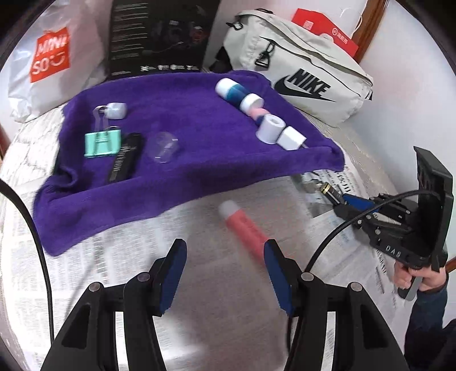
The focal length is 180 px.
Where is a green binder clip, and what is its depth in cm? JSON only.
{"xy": [102, 142], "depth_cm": 14.4}
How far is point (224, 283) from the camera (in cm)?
12.6
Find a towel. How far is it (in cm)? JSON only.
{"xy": [185, 120], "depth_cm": 20.8}
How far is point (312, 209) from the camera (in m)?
0.189
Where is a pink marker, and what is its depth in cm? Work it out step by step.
Position in the image: (242, 225)
Opposite edges: (238, 238), (254, 223)
Size in pixels = √((254 - 238)² + (238 - 223)²) = 22 px
Real size ≈ 1.9 cm
Distance = focal length · real size / size in pixels = 180 · 1.9 / 22 = 15.5 cm
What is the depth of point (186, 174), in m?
0.128
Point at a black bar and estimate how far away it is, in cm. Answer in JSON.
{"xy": [124, 161], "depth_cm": 14.1}
